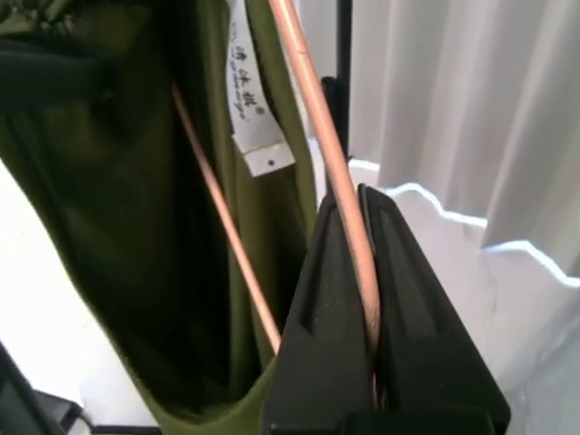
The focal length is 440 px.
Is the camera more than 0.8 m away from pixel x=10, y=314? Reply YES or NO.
YES

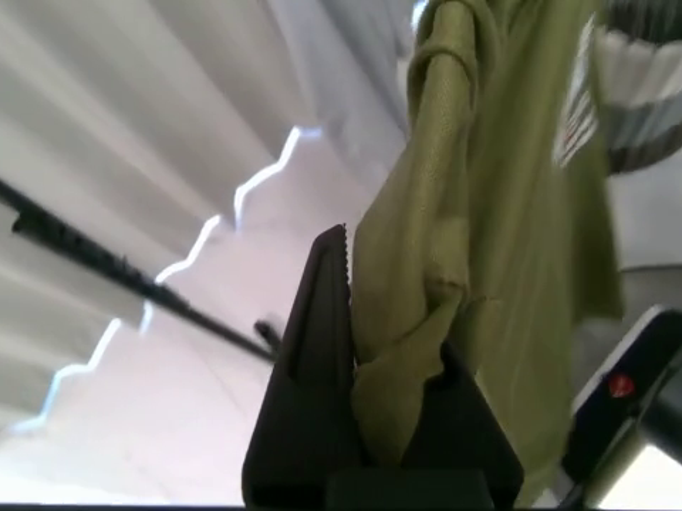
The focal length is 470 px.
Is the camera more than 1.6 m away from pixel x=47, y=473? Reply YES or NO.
NO

